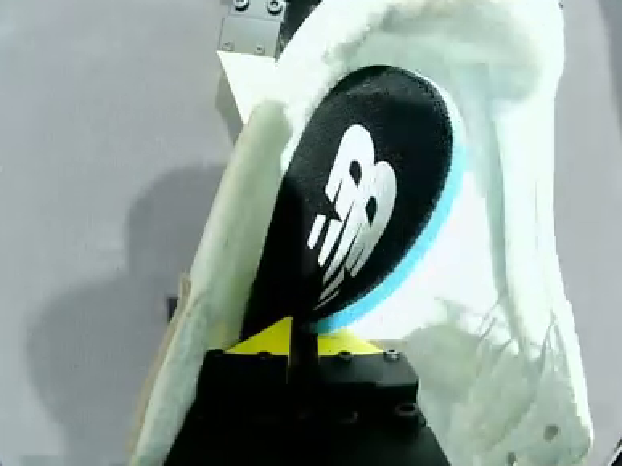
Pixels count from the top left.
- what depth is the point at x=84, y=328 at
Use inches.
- It's roughly 5.8 inches from the lens.
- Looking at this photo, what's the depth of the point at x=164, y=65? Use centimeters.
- Maybe 14.6 centimeters.
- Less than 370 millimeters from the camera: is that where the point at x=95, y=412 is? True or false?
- true
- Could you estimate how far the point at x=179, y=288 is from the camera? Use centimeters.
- Looks like 15.3 centimeters.
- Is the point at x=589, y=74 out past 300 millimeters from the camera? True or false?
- false
